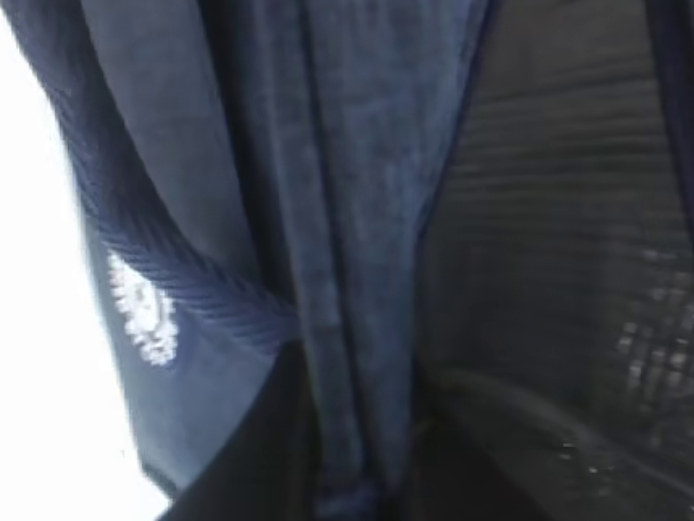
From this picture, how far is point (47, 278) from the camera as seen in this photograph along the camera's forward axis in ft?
1.085

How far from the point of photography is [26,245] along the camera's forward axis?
0.329m

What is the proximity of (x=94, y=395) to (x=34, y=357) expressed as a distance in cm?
2.9

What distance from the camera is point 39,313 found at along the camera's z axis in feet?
1.090

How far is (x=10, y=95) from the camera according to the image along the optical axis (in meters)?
0.322

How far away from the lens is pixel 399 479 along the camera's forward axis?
0.084 metres

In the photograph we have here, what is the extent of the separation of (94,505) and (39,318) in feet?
0.267

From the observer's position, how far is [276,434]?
92mm

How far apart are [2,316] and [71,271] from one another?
34 mm

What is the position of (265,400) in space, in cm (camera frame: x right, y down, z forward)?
(-1.0, 1.7, 10.0)

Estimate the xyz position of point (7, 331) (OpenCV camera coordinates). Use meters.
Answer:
(-0.141, 0.029, 0.332)

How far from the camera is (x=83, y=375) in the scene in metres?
0.336

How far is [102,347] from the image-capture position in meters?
0.335

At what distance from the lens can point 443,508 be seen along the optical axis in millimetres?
78

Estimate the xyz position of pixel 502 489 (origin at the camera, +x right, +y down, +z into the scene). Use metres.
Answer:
(0.015, 0.023, 0.082)

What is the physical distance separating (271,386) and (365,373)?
0.051 feet
